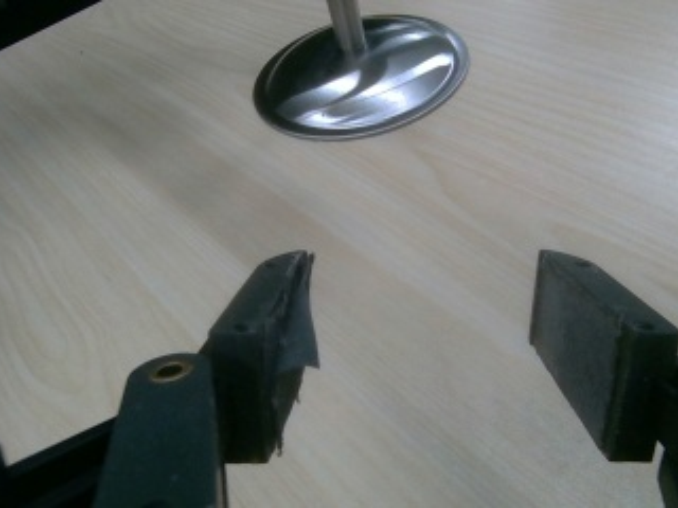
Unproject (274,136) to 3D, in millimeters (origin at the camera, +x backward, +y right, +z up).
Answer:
(-294, -40, 74)

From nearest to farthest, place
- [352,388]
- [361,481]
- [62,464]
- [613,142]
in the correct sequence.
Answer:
1. [62,464]
2. [361,481]
3. [352,388]
4. [613,142]

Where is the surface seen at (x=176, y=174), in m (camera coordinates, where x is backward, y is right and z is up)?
(-0.295, -0.099, 0.049)

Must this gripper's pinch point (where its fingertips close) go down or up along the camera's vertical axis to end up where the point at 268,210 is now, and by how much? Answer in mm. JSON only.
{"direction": "up", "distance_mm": 30}

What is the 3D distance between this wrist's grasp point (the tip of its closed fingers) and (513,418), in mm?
86

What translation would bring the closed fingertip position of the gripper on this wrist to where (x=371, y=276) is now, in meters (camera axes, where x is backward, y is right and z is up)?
(-0.102, -0.003, -0.004)

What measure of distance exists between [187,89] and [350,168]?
169 millimetres

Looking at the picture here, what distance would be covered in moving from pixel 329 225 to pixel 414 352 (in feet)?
0.275

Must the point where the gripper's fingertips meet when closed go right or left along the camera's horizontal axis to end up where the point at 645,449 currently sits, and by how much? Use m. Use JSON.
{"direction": "right", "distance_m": 0.029}

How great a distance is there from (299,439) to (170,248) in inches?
5.19

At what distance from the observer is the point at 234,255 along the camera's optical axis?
243 mm

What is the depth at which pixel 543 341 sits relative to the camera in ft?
0.301

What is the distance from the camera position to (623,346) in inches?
2.62

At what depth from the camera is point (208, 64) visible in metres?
0.369

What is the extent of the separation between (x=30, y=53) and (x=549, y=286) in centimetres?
53.1

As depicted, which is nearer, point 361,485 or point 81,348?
point 361,485

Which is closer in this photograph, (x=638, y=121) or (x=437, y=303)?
(x=437, y=303)

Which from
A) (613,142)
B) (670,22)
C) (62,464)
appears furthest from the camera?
(670,22)

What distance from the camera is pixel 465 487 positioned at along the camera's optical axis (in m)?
0.153

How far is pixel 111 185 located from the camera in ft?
0.997

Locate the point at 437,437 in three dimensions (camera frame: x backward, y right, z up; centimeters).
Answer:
(-16.5, 3.6, -6.7)

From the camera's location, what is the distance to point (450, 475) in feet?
0.513

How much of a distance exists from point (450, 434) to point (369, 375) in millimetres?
39

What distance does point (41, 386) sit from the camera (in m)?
0.223

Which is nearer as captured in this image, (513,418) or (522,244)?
(513,418)

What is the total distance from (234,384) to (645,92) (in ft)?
0.911

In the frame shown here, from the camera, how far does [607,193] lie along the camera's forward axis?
209 mm
